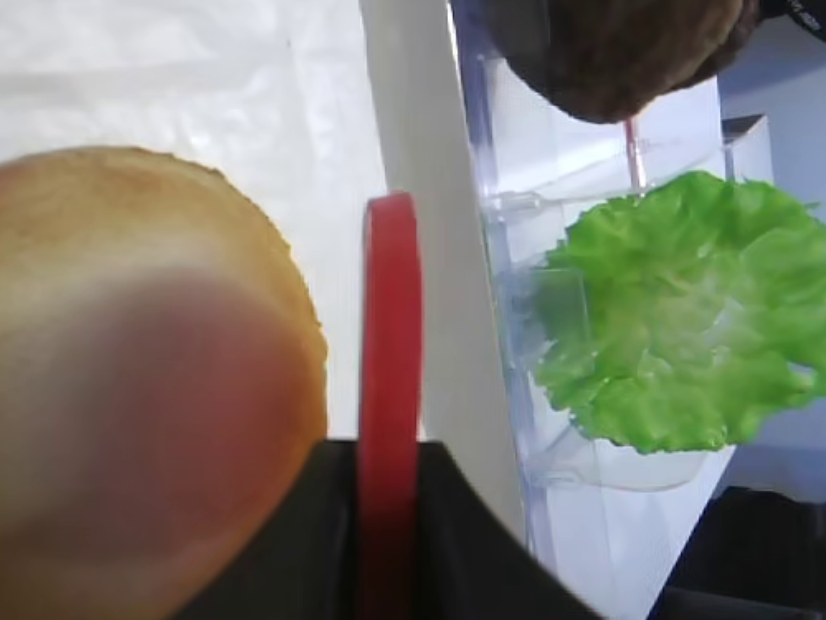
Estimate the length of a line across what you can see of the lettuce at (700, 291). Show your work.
Physical size ≈ 11.2 cm
Endpoints: (695, 174), (708, 448)
Size in pixels = sqrt((708 - 695)^2 + (448 - 174)^2) = 274 px
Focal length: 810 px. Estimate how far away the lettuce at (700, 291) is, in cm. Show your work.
Depth = focal length * physical size / size in pixels = 810 * 11.2 / 274 = 33.1 cm
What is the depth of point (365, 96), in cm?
23.8
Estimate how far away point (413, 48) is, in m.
0.24
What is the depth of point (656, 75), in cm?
25.8
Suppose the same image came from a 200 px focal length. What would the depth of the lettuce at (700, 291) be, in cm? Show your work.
Depth = focal length * physical size / size in pixels = 200 * 11.2 / 274 = 8.2 cm
